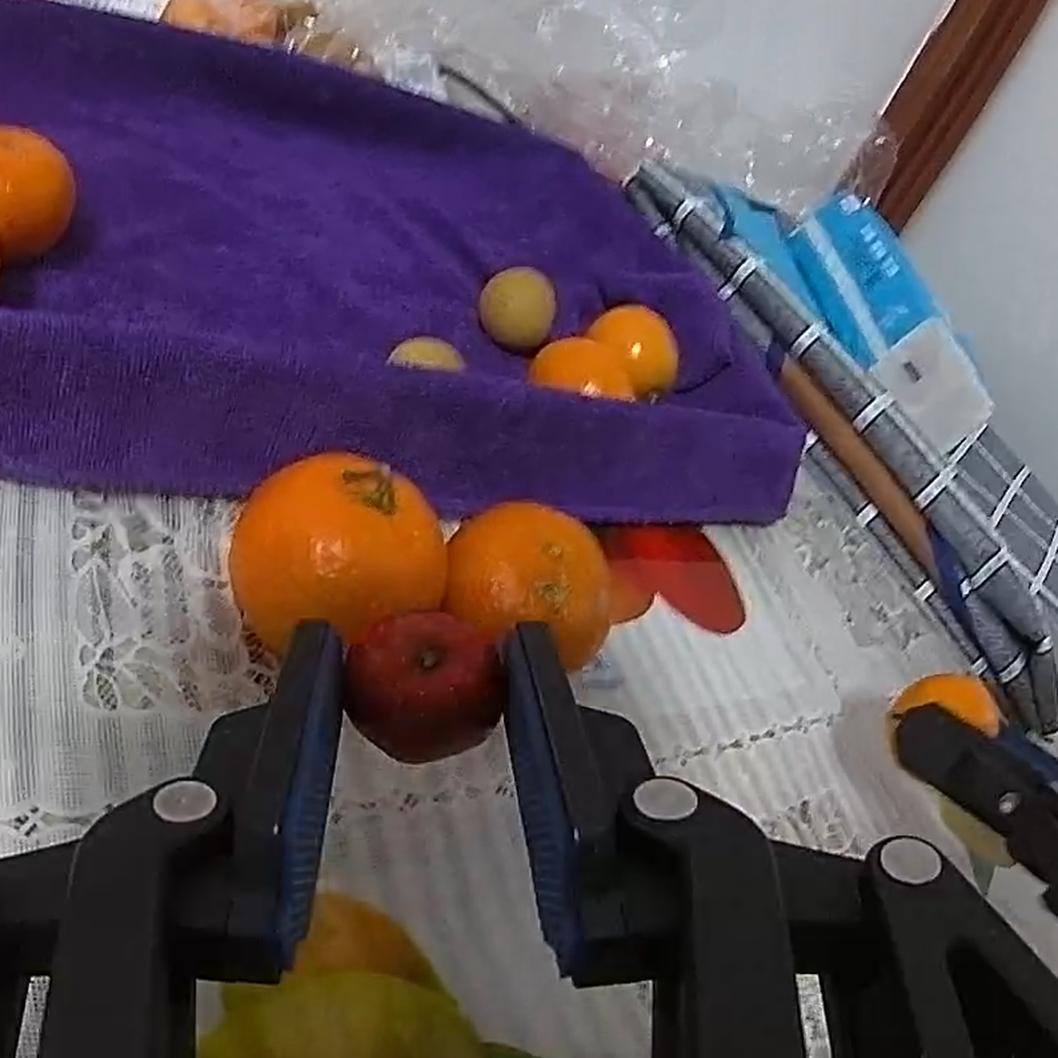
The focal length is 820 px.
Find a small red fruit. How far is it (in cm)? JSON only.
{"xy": [421, 676], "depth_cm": 11.1}
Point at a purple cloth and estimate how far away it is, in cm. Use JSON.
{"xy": [281, 219], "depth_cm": 27.8}
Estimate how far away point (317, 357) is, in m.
0.174
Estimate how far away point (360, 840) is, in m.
0.139
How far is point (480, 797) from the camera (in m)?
0.157
